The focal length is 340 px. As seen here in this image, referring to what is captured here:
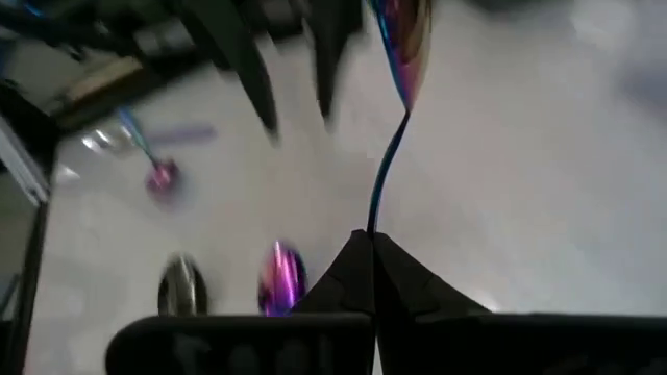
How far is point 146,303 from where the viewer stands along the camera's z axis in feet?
0.99

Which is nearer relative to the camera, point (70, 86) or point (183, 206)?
point (183, 206)

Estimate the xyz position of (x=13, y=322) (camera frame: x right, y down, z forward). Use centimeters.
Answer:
(-31.9, 13.0, 32.8)

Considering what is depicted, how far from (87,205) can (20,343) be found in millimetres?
152

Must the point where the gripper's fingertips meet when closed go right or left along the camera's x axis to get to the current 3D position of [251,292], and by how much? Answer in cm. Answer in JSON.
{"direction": "left", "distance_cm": 8.4}

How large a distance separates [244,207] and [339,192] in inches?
3.84

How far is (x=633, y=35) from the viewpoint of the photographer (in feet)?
1.08

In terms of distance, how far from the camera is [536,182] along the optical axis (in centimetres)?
27.3

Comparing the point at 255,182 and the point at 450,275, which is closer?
the point at 450,275

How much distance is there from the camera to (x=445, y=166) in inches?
11.96

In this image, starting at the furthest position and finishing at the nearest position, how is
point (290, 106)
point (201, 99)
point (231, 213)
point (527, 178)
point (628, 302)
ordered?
point (201, 99), point (290, 106), point (231, 213), point (527, 178), point (628, 302)

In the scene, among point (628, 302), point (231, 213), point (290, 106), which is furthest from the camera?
point (290, 106)

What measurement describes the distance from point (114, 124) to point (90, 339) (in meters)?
0.31

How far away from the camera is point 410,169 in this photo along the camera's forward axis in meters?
0.31

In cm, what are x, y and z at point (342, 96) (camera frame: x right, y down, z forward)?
(0.4, -10.8, 39.3)

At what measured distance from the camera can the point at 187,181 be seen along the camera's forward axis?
1.247ft

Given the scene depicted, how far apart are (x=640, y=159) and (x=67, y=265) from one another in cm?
54.1

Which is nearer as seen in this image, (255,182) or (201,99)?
(255,182)

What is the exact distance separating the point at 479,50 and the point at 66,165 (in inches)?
21.84

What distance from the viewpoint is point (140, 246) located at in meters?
0.34

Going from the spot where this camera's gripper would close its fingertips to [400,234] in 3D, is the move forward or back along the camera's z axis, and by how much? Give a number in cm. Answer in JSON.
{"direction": "forward", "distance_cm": 16.9}

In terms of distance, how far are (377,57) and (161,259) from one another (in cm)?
33.1

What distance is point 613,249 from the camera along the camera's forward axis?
231 millimetres

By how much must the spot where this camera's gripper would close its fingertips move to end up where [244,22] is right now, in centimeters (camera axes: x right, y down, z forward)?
(-6.1, -10.7, 6.8)

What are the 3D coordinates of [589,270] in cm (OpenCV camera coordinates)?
(17.0, 5.5, 22.8)

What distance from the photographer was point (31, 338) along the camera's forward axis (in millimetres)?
314

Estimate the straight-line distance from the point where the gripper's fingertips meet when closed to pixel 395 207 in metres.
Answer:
0.19
